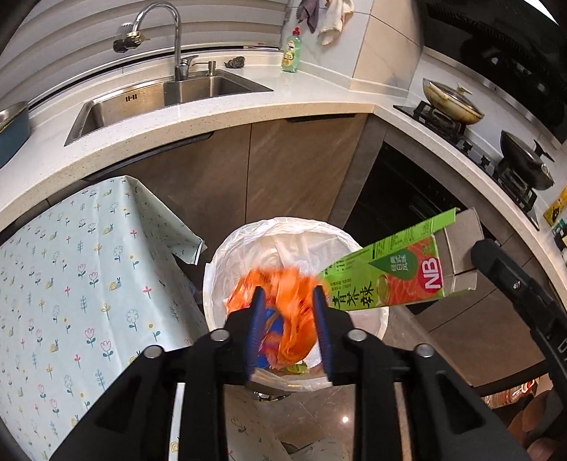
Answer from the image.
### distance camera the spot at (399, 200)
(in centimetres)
81.1 centimeters

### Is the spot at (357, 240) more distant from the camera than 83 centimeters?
Yes

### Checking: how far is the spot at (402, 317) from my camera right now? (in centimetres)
100.2 centimeters

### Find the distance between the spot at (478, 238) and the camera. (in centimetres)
10.1 centimeters

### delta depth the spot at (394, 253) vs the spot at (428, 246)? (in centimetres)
2.5 centimeters

